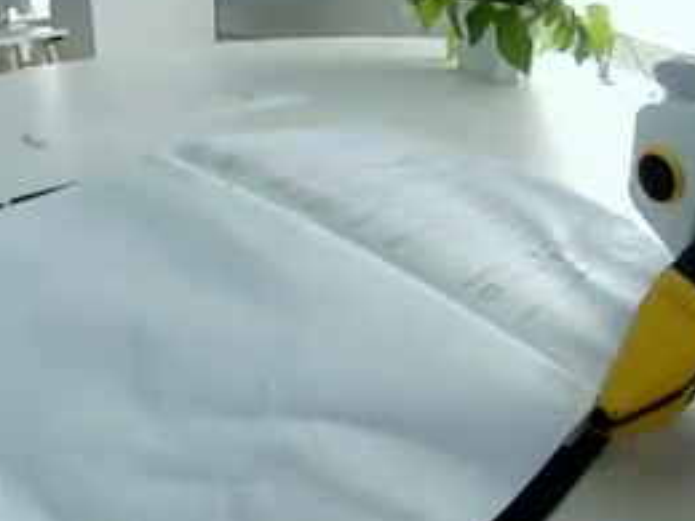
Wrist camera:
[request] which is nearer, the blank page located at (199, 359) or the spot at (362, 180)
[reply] the blank page located at (199, 359)
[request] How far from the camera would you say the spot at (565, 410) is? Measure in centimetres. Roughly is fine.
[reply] ~17 centimetres
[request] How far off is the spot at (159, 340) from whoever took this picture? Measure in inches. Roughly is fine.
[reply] ~7 inches
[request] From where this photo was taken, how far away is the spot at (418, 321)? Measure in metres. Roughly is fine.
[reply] ~0.20 metres
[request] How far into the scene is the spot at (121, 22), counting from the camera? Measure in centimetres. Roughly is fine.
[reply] ~253 centimetres
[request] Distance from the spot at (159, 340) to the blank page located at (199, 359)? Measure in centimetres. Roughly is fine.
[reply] ~2 centimetres
